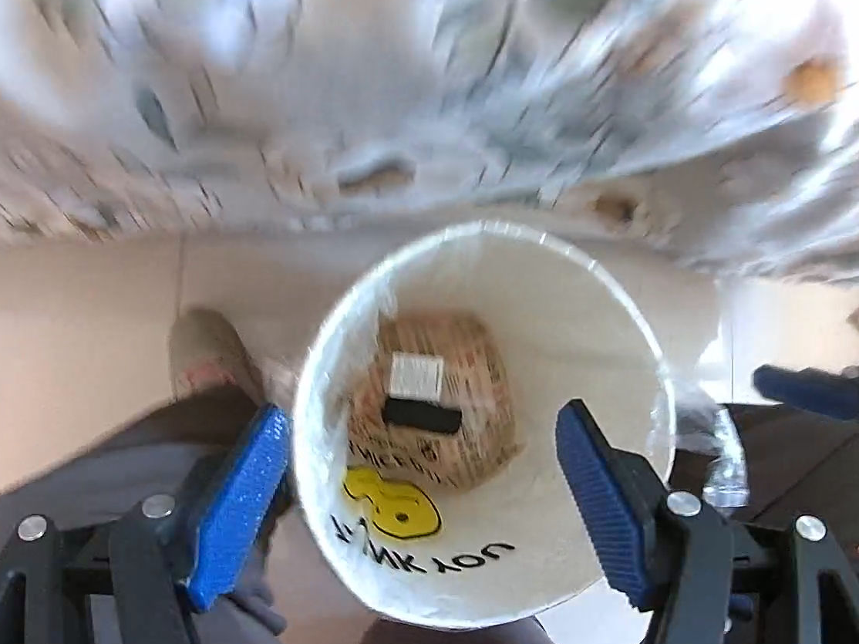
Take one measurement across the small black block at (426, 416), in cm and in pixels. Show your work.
Real size ≈ 9.3 cm
Edge pixels: (381, 408), (461, 423)
Apparent size = √((461 - 381)² + (423 - 408)²) = 81 px
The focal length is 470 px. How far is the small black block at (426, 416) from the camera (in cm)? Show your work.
Depth = focal length · real size / apparent size = 470 · 9.3 / 81 = 54.0 cm
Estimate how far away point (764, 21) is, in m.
0.084
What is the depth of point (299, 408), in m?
0.238
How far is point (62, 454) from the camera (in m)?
0.455
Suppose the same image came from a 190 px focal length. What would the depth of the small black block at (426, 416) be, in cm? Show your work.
Depth = focal length · real size / apparent size = 190 · 9.3 / 81 = 21.8 cm
